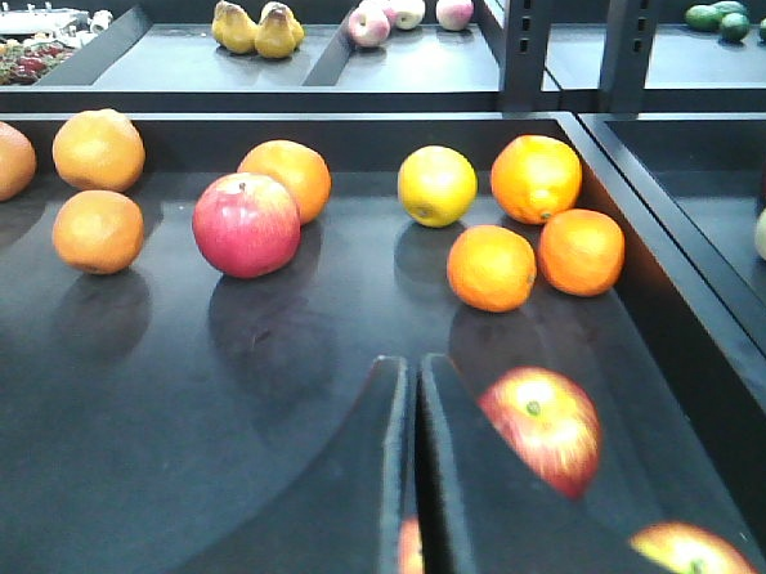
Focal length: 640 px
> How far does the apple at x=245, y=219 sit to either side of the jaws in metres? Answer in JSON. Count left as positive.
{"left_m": 0.133}
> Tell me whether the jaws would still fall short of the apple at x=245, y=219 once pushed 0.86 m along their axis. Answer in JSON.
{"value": false}
